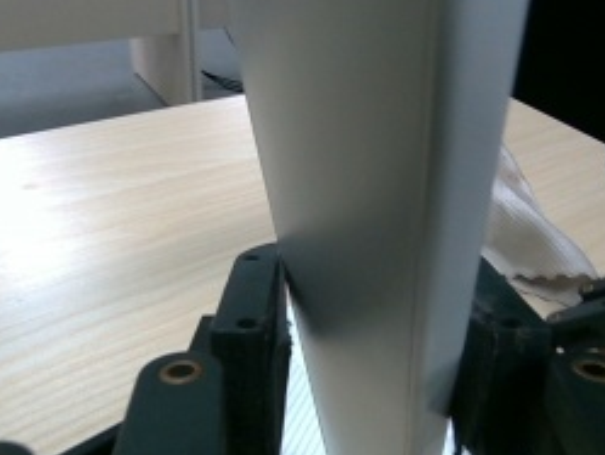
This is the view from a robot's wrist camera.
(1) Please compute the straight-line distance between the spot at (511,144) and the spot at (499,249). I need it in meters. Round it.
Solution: About 0.19 meters, straight-line.
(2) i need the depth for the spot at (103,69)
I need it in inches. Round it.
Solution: Around 87 inches.
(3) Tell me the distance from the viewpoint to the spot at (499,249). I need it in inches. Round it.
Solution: It's about 14 inches away.
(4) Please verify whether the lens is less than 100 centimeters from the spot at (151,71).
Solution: nope
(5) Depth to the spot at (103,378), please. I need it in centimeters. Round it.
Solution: Somewhere near 27 centimeters.
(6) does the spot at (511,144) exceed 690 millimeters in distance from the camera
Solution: nope
